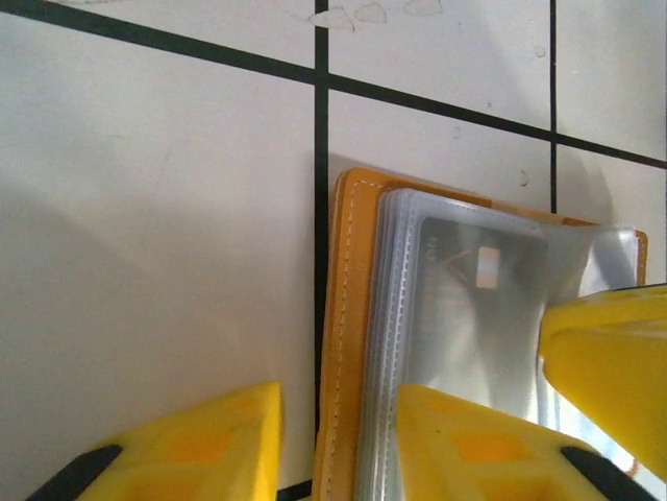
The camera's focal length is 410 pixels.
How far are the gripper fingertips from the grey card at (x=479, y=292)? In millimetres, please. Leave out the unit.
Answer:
49
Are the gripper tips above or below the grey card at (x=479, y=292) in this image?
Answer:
below
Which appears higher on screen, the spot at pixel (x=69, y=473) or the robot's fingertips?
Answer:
the robot's fingertips
